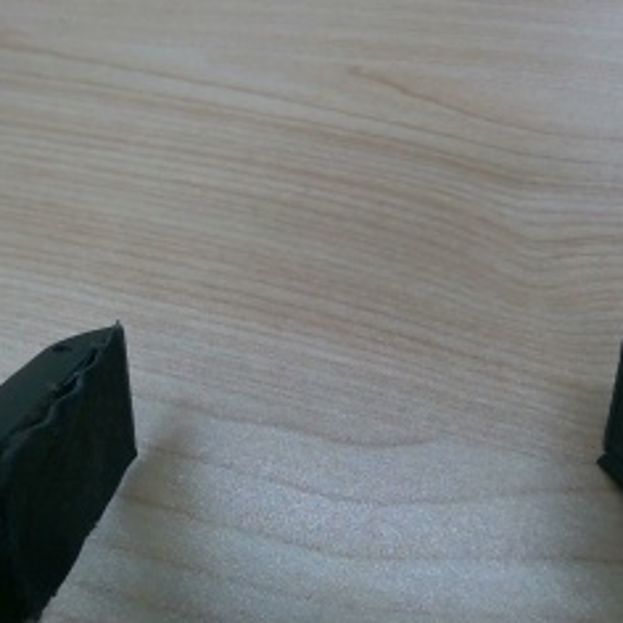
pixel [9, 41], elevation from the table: 0 cm
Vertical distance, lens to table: 10 cm
